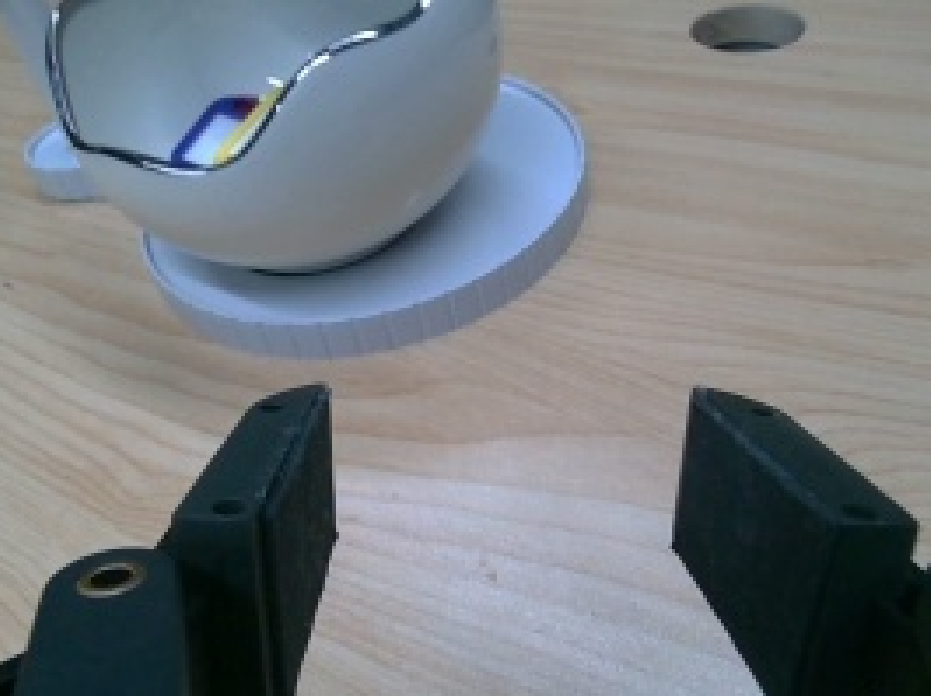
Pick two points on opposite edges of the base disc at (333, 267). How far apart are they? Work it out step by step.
Real size ~ 14.9 cm
Opposite edges: (193, 328), (585, 158)
Size in pixels = sqrt((585 - 193)**2 + (328 - 158)**2) = 427 px
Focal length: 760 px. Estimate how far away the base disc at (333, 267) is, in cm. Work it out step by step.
Depth = focal length * real size / size in pixels = 760 * 14.9 / 427 = 26.5 cm
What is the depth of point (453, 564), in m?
0.189
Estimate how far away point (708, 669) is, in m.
0.163
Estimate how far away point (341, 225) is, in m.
0.212
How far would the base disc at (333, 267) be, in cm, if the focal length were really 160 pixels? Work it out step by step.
Depth = focal length * real size / size in pixels = 160 * 14.9 / 427 = 5.6 cm
